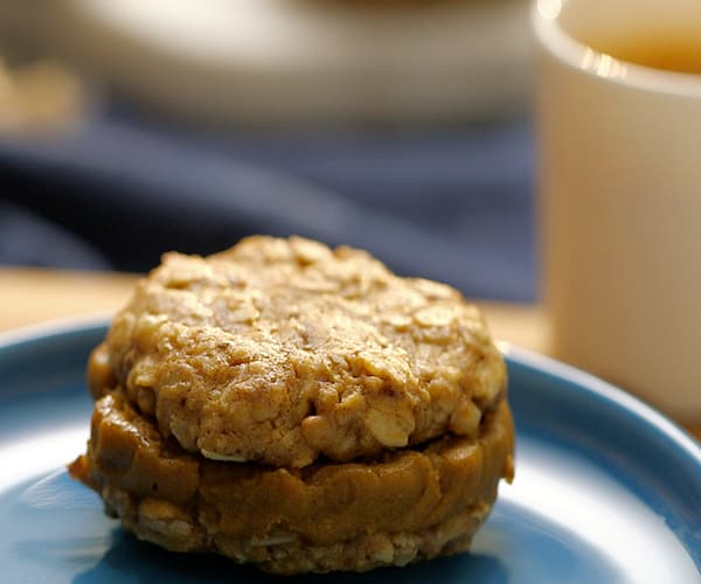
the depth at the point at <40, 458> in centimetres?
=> 36.2
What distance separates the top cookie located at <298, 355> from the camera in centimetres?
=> 32.7
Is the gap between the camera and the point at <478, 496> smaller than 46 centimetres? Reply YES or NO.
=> YES
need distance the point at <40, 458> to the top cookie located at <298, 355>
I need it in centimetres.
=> 6.0
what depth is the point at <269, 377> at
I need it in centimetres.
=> 32.2
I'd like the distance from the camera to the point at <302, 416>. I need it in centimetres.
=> 32.1
